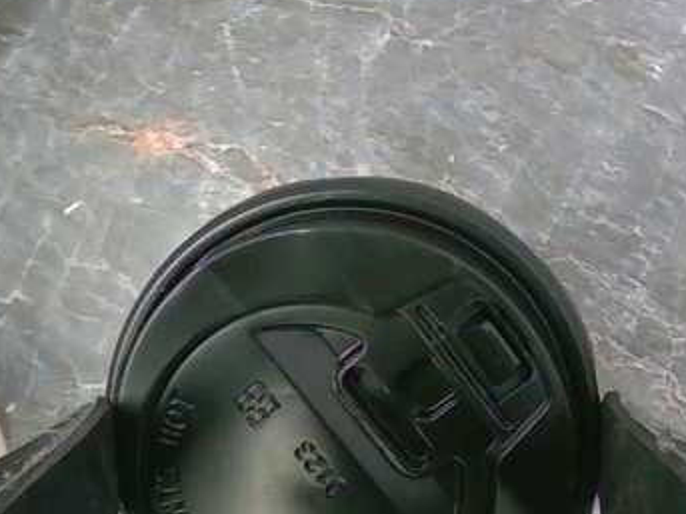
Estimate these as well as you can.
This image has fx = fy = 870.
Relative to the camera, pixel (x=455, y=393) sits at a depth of 136 mm.
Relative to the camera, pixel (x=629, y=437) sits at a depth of 129 mm.
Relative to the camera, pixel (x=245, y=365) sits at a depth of 141 mm.
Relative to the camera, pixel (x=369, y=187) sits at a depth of 144 mm.
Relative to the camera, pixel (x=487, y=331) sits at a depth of 136 mm.
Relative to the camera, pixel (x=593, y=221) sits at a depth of 258 mm.
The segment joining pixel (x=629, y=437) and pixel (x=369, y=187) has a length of 57 mm.
